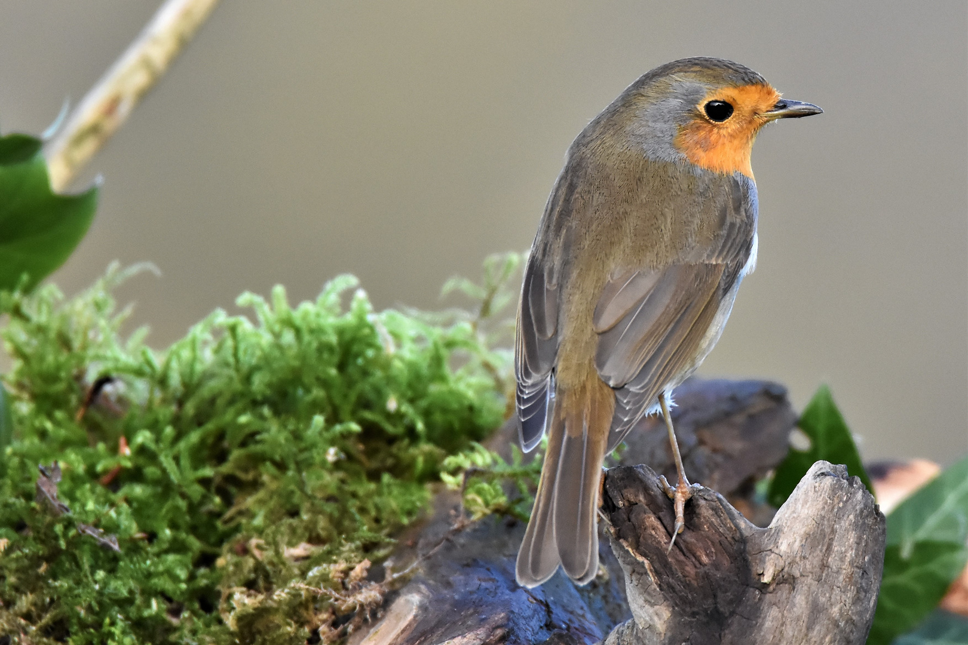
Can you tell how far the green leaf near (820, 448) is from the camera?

Somewhere near 34.5 cm.

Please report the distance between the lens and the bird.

28.6 cm, roughly.

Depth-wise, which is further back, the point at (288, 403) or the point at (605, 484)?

The point at (288, 403) is the farther one.

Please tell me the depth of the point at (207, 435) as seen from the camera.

It's 32.0 cm away.

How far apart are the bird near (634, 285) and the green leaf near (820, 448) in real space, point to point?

Somewhere around 9.1 cm.

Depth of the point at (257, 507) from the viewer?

The point at (257, 507) sits about 30.1 cm away.

